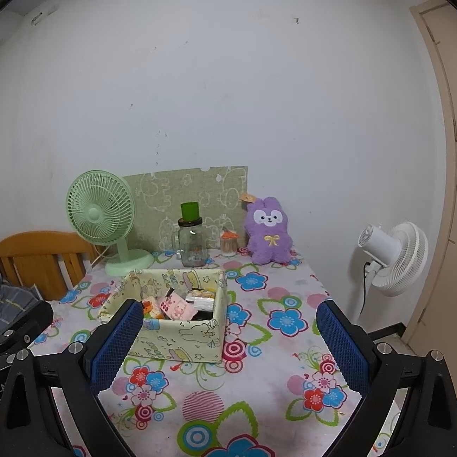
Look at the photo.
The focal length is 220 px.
(1) To get to the white floor fan, must the purple plush bunny move right or left in the picture?
Solution: Right
(2) As seen in the frame, should the white floor fan be carried up or down to reach the pale fabric storage box @ (161, 338)?
Solution: Down
(3) Please say whether the purple plush bunny appears left or right of the pale fabric storage box @ (161, 338) in the photo.
Solution: Right
